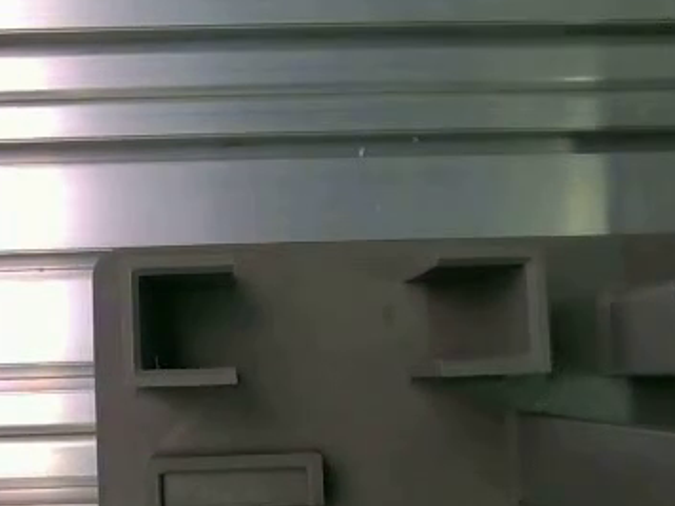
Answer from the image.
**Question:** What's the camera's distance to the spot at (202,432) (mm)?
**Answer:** ~248 mm

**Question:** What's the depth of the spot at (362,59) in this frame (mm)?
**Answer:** ~286 mm

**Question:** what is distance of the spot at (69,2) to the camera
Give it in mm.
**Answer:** ~271 mm

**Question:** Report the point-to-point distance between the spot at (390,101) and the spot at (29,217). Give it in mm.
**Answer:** ~136 mm

